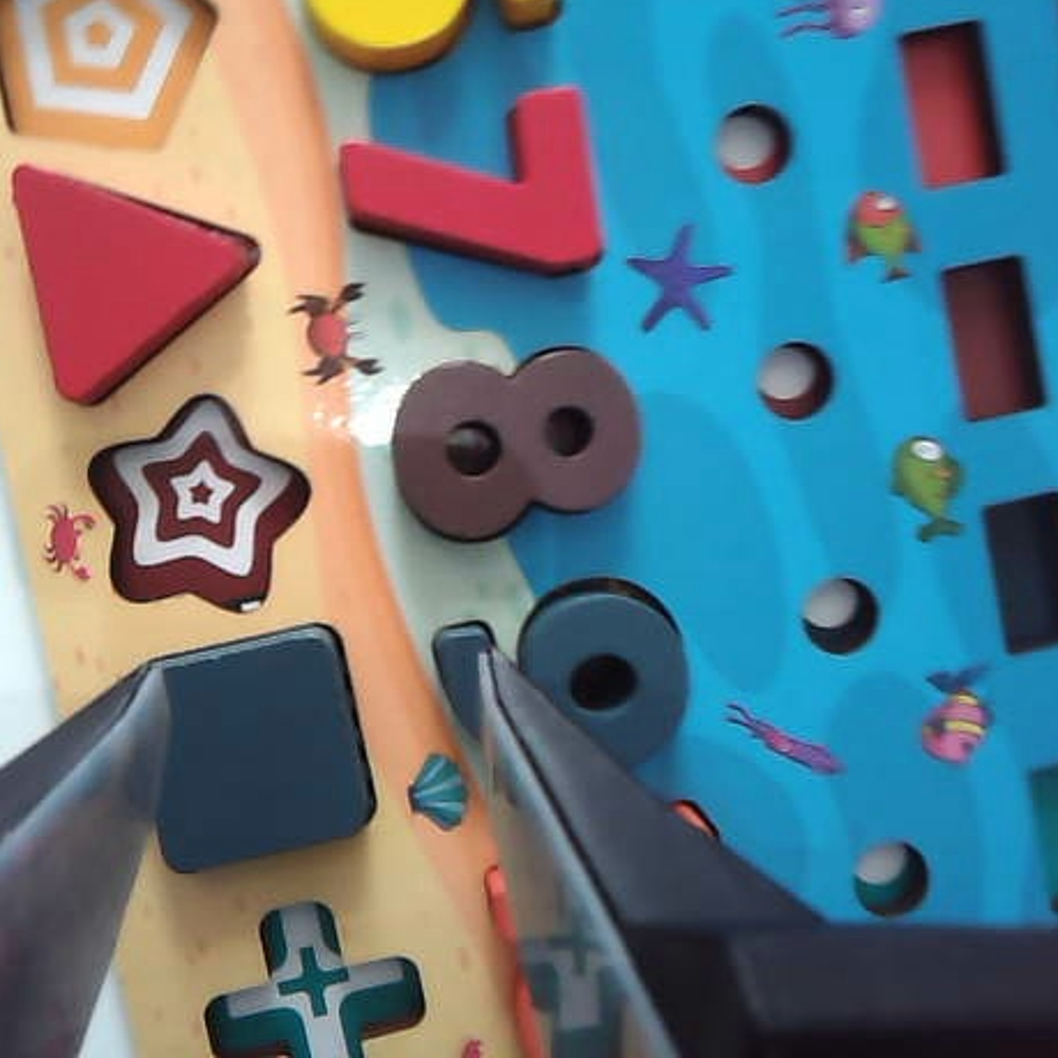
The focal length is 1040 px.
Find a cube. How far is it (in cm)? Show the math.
Pixel: (259, 747)
Opposite edges: (229, 644), (274, 854)
Size in pixels = sqrt((274 - 229)^2 + (854 - 644)^2) = 215 px
Actual size ≈ 3.2 cm
Distance = focal length * actual size / size in pixels = 1040 * 3.2 / 215 = 15.5 cm
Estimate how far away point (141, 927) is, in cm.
16.2
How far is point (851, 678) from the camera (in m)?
0.162
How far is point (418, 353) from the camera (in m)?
0.158
